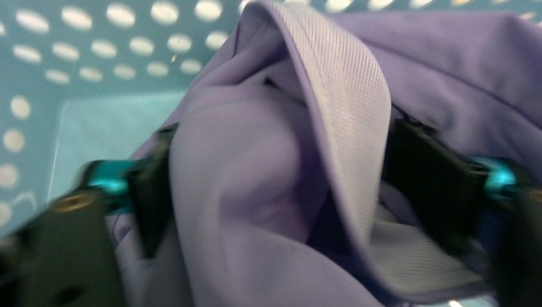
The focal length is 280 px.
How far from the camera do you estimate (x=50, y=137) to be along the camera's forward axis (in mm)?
138

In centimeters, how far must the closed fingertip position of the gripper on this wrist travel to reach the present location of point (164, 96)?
7.9

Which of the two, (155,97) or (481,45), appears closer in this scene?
(481,45)

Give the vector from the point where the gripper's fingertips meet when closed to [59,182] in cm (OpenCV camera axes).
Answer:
(-11.0, 0.7, 2.0)

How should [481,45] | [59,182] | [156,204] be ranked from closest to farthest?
1. [156,204]
2. [481,45]
3. [59,182]

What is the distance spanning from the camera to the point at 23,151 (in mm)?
137

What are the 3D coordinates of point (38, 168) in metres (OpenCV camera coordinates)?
(-0.113, 0.007, 0.134)

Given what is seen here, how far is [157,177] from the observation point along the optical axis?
76mm

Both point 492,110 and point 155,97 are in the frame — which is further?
point 155,97

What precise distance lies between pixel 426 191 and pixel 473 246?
19 mm

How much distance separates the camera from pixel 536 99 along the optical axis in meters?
0.10

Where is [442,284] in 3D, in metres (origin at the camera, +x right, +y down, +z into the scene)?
(0.047, 0.036, 0.075)

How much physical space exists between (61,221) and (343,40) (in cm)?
8.7

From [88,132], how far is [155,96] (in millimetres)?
37

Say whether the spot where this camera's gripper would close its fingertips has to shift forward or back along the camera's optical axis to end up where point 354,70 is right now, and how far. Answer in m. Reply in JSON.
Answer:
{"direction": "back", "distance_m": 0.028}

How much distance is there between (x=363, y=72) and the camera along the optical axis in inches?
3.37

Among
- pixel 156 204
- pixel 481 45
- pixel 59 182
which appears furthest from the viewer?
pixel 59 182

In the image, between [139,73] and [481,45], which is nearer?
[481,45]

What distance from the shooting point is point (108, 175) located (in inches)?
3.08

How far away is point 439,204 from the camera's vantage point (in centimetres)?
8.1

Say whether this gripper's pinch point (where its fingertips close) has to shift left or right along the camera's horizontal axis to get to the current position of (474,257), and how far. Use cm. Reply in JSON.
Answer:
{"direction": "right", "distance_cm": 4.8}

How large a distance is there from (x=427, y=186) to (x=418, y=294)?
3.1 centimetres

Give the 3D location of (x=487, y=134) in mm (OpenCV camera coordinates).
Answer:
(85, -7, 108)

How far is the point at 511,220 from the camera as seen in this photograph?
0.06m

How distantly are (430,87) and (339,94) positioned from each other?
0.05 meters

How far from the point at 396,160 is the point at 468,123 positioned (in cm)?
3.7

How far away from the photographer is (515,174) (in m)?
0.08
